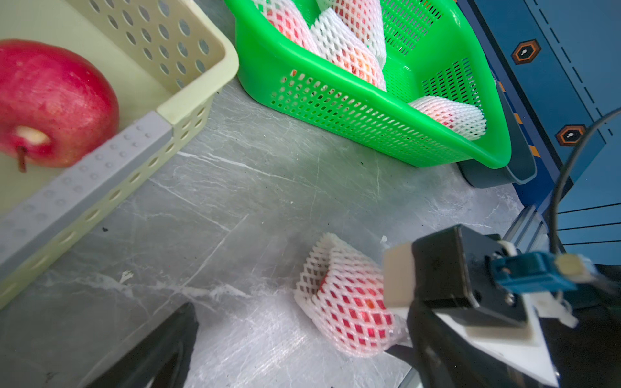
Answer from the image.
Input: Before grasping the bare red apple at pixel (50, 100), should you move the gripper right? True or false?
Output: False.
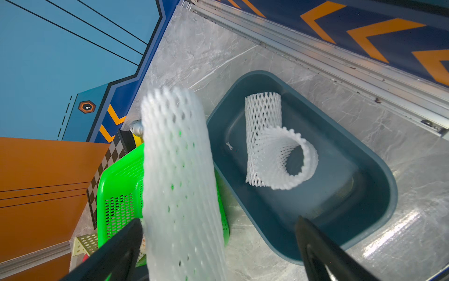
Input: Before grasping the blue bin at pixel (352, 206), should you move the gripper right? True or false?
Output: True.
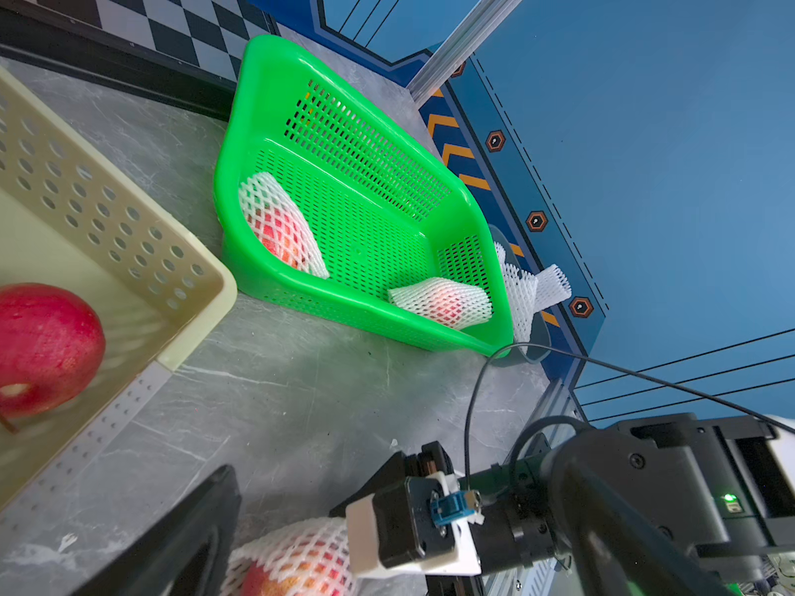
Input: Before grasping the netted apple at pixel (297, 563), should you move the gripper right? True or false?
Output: False.
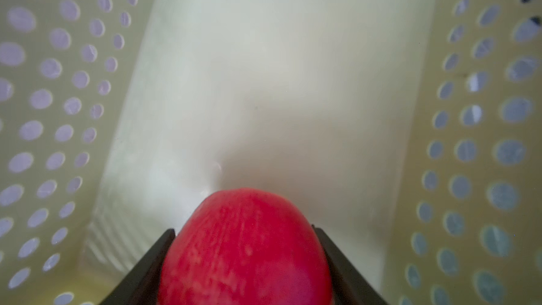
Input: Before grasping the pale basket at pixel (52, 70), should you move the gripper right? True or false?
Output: False.
